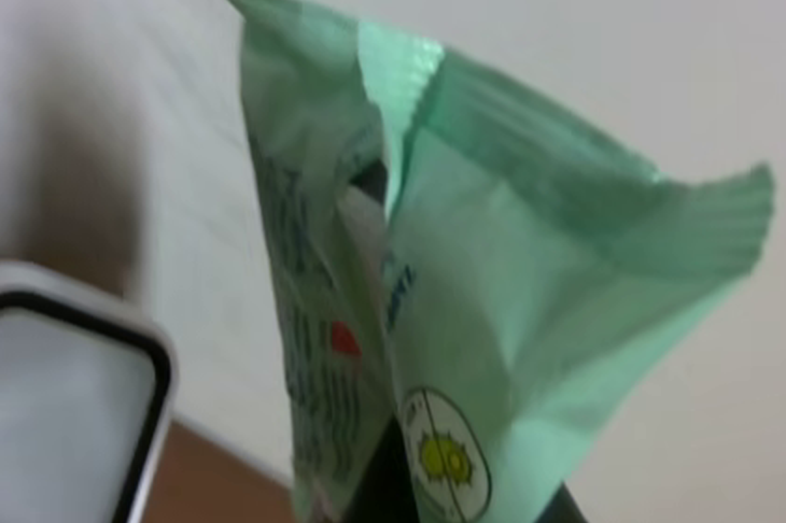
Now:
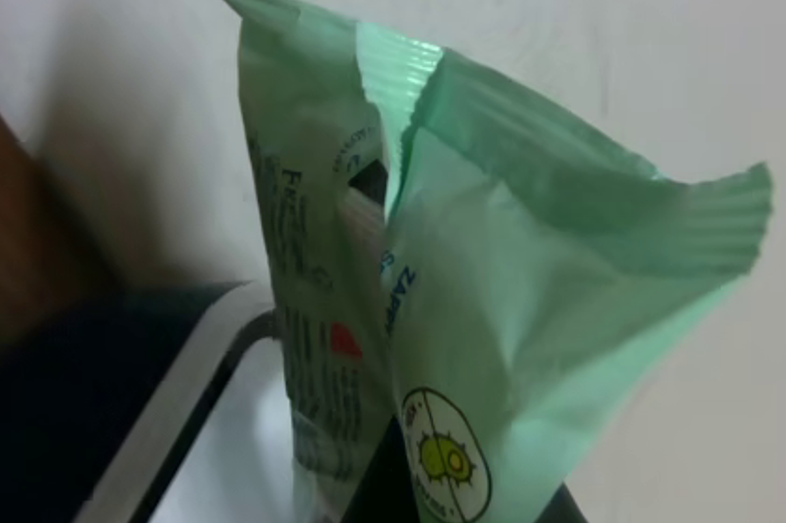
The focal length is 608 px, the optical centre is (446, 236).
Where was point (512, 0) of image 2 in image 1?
out of view
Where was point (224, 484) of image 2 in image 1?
[5, 451]
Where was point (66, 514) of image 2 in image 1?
out of view
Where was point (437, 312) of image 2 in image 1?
on the gripper
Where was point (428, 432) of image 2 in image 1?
on the gripper
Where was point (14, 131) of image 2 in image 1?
out of view
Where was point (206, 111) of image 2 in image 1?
out of view
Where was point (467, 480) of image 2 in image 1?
on the gripper
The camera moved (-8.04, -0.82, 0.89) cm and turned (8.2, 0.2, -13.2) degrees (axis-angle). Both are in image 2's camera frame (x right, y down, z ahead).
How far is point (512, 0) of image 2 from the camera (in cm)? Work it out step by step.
Match in image 1: out of view, so can't triangulate
Estimated depth ≈ 16.7 cm
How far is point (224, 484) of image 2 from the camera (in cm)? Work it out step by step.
Match in image 1: (5, 451)
Lens distortion: small
Corrected for the turn = (5, 451) rotated by (-8.2, -0.2, 13.2) degrees = (-71, 439)
Parallax in x = -71 - 224 = -295 px
Pixels from centre = -71 - 446 = -517 px
Depth = (focal length · move right - pixels from centre · move ahead) / parallax = (608 · (-8.04) - (-517) · 0.89) / (-295) = (-4888.32 - (-460.13)) / (-295) = -4428.19 / (-295) = 15.0 cm
